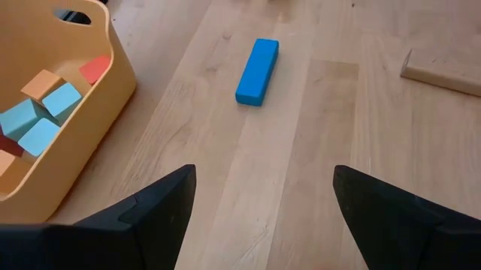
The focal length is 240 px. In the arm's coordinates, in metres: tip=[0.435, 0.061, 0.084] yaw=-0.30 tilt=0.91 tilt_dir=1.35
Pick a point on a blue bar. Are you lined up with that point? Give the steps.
Blue bar: at (257, 61)
Going straight down, the gripper lands at: (267, 223)
Error right in the picture ≈ -0.002 m
Error up in the picture ≈ 0.151 m
Picture right, in the arm's axes = (cos(yaw), sin(yaw)) = (cos(-0.30), sin(-0.30)) = (0.955, -0.296)
Picture up, in the arm's axes = (-sin(yaw), cos(yaw)) = (0.296, 0.955)
Move = error right * picture right + error up * picture up = -0.002 * (0.955, -0.296) + 0.151 * (0.296, 0.955) = (0.043, 0.145) m
Goal = tip + move = (0.435, 0.061) + (0.043, 0.145) = (0.478, 0.206) m
Distance to move = sqrt(0.043^2 + 0.145^2) = 0.151 m
Lined up (within 0.02 m)? 0.151 >= 0.02, so no
